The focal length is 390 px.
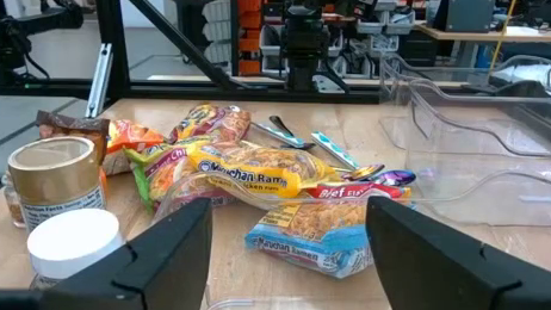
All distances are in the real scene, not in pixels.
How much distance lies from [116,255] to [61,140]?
0.26 meters

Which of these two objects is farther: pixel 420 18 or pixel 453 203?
pixel 420 18

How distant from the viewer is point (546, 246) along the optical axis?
38.4 centimetres

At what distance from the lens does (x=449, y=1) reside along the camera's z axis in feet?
7.33

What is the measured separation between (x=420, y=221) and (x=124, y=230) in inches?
13.70

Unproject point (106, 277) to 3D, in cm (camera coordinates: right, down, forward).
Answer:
(-2.7, 2.0, 6.1)

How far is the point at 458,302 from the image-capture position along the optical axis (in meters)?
0.07

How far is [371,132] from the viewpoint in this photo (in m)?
0.62

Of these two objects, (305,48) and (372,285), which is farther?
(305,48)

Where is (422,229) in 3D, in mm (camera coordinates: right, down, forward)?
(31, 16, 84)

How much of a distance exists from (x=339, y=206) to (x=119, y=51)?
57.6 cm

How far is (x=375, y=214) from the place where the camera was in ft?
0.34

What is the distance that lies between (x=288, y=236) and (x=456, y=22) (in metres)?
2.37

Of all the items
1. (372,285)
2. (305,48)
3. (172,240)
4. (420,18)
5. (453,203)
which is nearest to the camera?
(172,240)

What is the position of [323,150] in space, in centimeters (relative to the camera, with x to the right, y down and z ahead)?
(6.8, -0.6, 56.1)

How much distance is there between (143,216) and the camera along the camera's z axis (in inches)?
15.84

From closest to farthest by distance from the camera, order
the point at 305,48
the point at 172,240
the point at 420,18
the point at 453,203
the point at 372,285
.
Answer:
the point at 172,240
the point at 372,285
the point at 453,203
the point at 305,48
the point at 420,18

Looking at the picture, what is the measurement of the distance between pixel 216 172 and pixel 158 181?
64 millimetres

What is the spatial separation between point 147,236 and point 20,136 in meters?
2.67

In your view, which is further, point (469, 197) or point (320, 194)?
point (469, 197)

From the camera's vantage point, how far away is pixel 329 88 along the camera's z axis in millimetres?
771

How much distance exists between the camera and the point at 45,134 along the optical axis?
0.33 meters

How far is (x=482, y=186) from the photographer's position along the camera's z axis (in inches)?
18.01
